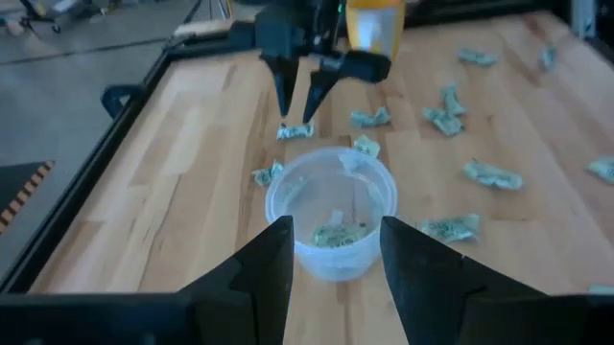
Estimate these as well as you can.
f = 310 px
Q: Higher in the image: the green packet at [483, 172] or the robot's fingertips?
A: In the image, the green packet at [483, 172] appears higher than the robot's fingertips.
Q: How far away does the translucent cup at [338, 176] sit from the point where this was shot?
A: About 30.0 cm.
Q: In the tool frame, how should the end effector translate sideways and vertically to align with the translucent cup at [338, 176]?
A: The gripper should go 1.7 cm to the right and 4.8 cm down.
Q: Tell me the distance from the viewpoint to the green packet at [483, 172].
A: Looks like 33.5 cm.
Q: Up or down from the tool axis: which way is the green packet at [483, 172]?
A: In the end effector's frame, the vertical direction toward the green packet at [483, 172] is down.
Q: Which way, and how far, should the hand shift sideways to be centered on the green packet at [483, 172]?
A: I'd say 17.7 cm to the right.
